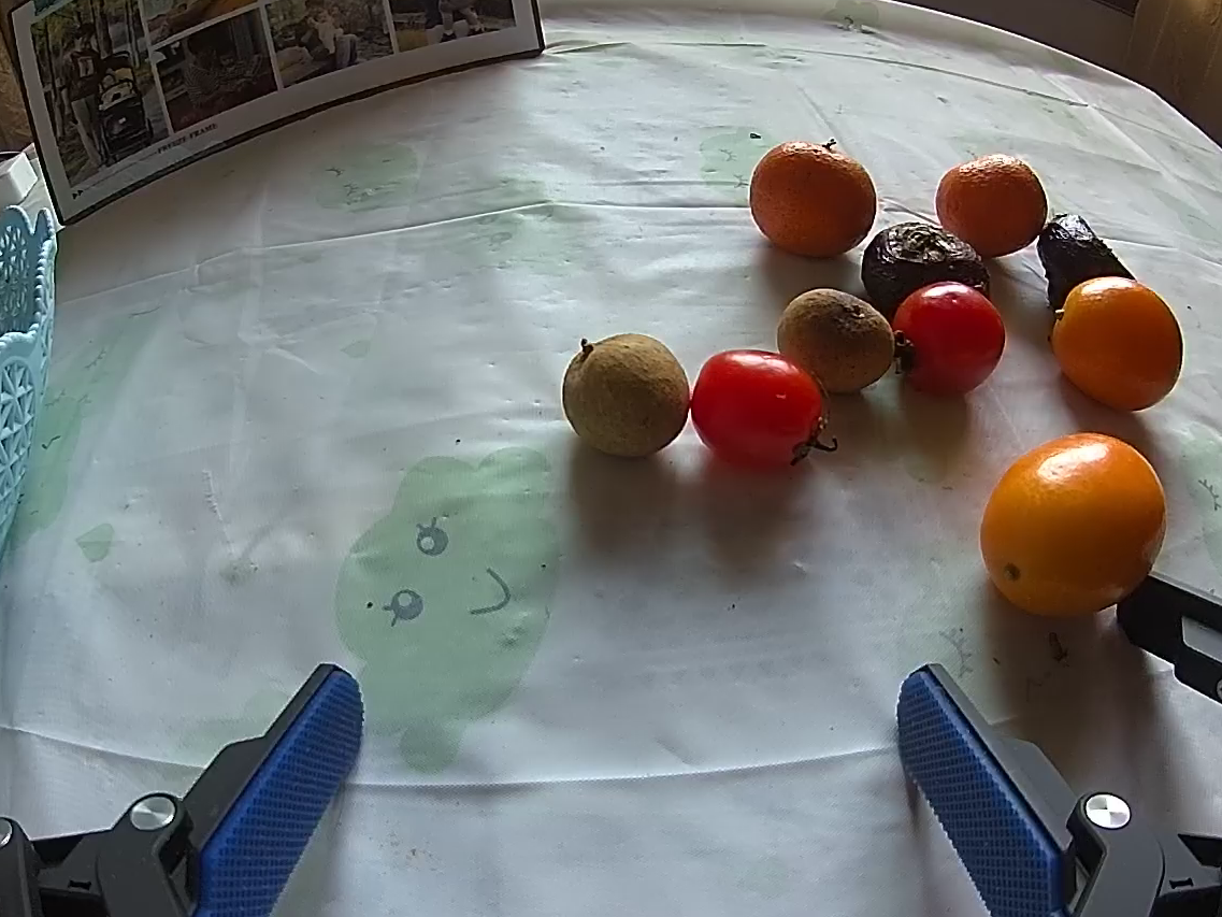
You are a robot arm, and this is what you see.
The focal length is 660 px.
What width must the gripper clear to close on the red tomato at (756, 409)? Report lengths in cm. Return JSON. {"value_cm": 2.7}
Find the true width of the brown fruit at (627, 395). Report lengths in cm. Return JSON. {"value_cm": 2.6}
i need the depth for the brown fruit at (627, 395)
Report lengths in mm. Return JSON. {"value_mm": 129}
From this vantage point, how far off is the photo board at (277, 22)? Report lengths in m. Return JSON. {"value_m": 0.243}
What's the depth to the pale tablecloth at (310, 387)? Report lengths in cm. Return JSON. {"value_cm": 15.9}
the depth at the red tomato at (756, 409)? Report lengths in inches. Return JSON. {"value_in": 5.0}
